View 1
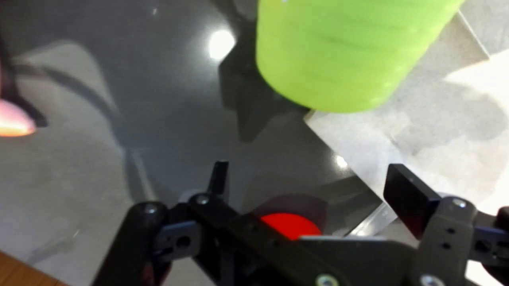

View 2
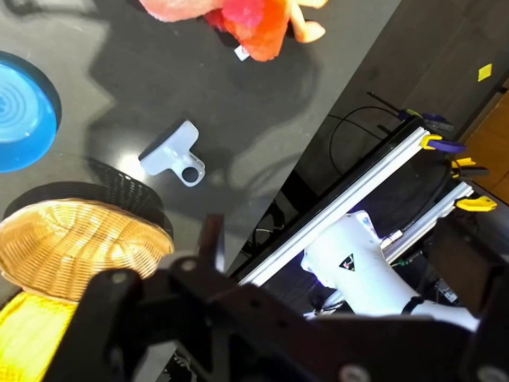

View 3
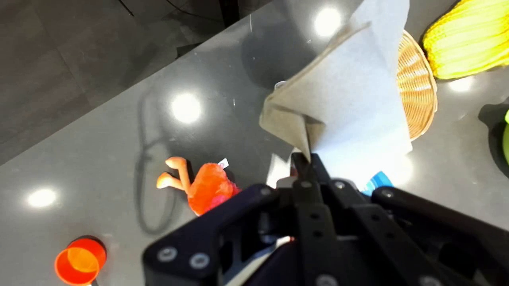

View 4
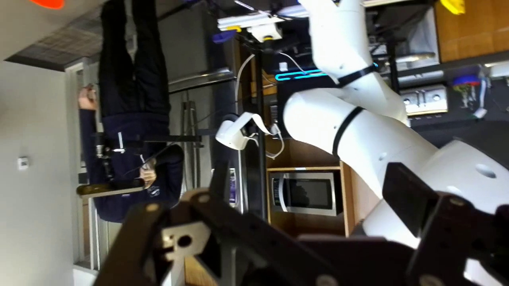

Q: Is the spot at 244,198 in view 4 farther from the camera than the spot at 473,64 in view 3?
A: Yes
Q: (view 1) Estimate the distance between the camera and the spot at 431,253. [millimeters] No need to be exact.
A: 79 mm
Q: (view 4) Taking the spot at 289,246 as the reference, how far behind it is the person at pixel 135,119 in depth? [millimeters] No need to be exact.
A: 1756 mm
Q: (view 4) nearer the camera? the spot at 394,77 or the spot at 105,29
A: The spot at 394,77
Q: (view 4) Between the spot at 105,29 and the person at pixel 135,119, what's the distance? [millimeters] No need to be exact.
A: 752 mm
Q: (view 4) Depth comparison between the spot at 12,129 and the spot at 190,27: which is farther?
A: The spot at 12,129
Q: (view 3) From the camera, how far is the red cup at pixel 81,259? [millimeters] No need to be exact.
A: 528 mm
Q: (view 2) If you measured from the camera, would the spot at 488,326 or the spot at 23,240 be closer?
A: The spot at 488,326
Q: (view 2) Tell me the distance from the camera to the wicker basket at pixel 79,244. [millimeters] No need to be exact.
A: 548 mm
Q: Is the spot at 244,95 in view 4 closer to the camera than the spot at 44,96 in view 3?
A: No
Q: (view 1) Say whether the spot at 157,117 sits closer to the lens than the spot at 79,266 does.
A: Yes
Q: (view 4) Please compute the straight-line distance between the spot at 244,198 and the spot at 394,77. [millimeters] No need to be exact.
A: 1450 mm
